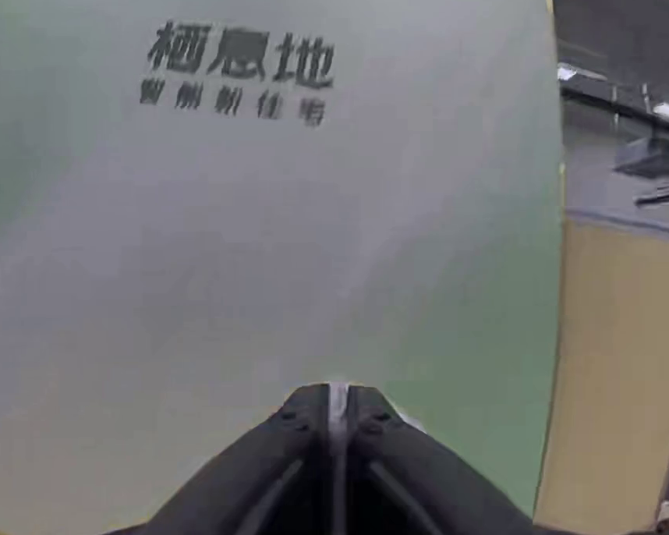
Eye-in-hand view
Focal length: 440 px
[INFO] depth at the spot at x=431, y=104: 667 mm
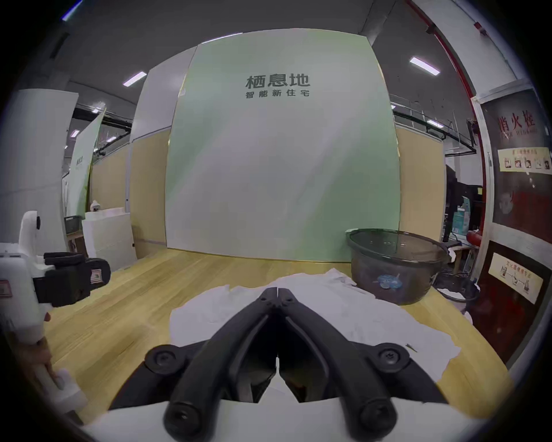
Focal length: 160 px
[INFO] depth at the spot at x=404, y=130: 568 mm
